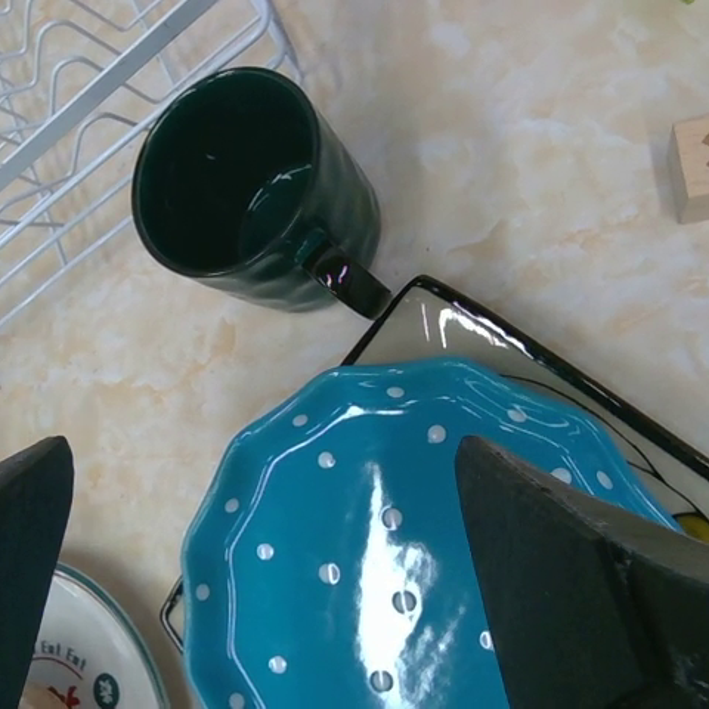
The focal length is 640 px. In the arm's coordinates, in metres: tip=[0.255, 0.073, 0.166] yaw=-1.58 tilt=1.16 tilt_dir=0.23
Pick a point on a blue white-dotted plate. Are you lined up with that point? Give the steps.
Blue white-dotted plate: pixel (334, 616)
Going straight down, the gripper lands at: (415, 473)
Gap right in the picture ~ -0.037 m
Gap up in the picture ~ -0.057 m
Picture right, in the arm's axes = (cos(yaw), sin(yaw)) = (cos(-1.58), sin(-1.58)) = (-0.009, -1.000)
Picture up, in the arm's axes = (-sin(yaw), cos(yaw)) = (1.000, -0.009)
Move = gap right * picture right + gap up * picture up = -0.037 * (-0.009, -1.000) + (-0.057) * (1.000, -0.009) = (-0.057, 0.038) m
New position = tip + move = (0.255, 0.073) + (-0.057, 0.038) = (0.198, 0.111) m
Length of the move = sqrt((-0.057)**2 + 0.038**2) = 0.069 m
Lined up (within 0.02 m)? 0.069 >= 0.02, so no
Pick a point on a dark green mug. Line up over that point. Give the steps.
Dark green mug: pixel (256, 213)
Going straight down, the gripper lands at: (415, 473)
Gap right in the picture ~ -0.082 m
Gap up in the picture ~ 0.137 m
Picture right, in the arm's axes = (cos(yaw), sin(yaw)) = (cos(-1.58), sin(-1.58)) = (-0.009, -1.000)
Picture up, in the arm's axes = (-sin(yaw), cos(yaw)) = (1.000, -0.009)
Move = gap right * picture right + gap up * picture up = -0.082 * (-0.009, -1.000) + 0.137 * (1.000, -0.009) = (0.138, 0.081) m
New position = tip + move = (0.255, 0.073) + (0.138, 0.081) = (0.393, 0.154) m
Length of the move = sqrt(0.138**2 + 0.081**2) = 0.160 m
Already lined up (within 0.02 m)? 0.160 >= 0.02, so no
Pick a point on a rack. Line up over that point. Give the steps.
Rack: pixel (8, 104)
Going straight down, the gripper lands at: (415, 473)
Gap right in the picture ~ -0.293 m
Gap up in the picture ~ 0.272 m
Picture right, in the arm's axes = (cos(yaw), sin(yaw)) = (cos(-1.58), sin(-1.58)) = (-0.009, -1.000)
Picture up, in the arm's axes = (-sin(yaw), cos(yaw)) = (1.000, -0.009)
Move = gap right * picture right + gap up * picture up = -0.293 * (-0.009, -1.000) + 0.272 * (1.000, -0.009) = (0.275, 0.291) m
New position = tip + move = (0.255, 0.073) + (0.275, 0.291) = (0.530, 0.364) m
Length of the move = sqrt(0.275**2 + 0.291**2) = 0.400 m
Already lined up (within 0.02 m)? 0.400 >= 0.02, so no
